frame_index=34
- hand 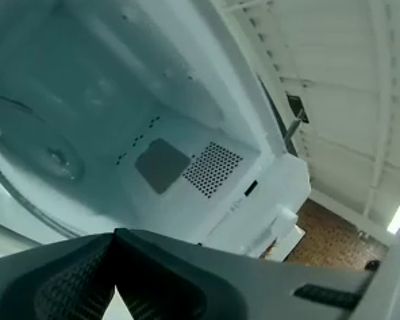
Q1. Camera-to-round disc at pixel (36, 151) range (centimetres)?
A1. 18.2

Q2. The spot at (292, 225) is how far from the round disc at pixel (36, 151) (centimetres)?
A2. 34.7

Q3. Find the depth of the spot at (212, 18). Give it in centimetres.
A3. 14.7

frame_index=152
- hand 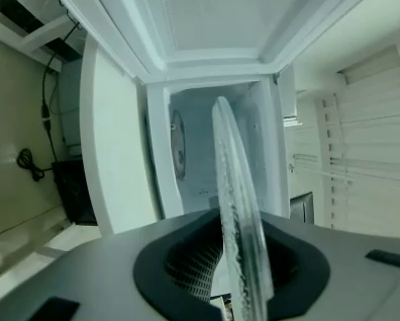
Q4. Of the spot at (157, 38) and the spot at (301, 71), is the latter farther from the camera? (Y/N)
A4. Y

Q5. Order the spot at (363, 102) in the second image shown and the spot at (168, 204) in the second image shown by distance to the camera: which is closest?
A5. spot at (168, 204) in the second image shown

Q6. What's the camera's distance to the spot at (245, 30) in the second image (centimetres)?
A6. 12.7

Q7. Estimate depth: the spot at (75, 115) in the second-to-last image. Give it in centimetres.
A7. 32.3

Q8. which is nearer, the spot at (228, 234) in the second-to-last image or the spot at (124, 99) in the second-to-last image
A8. spot at (228, 234) in the second-to-last image

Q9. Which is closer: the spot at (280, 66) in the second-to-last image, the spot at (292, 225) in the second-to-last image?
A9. spot at (292, 225) in the second-to-last image

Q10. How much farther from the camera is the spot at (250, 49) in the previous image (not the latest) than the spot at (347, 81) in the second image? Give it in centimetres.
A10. 149.0

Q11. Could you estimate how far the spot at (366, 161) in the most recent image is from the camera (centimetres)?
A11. 139.7

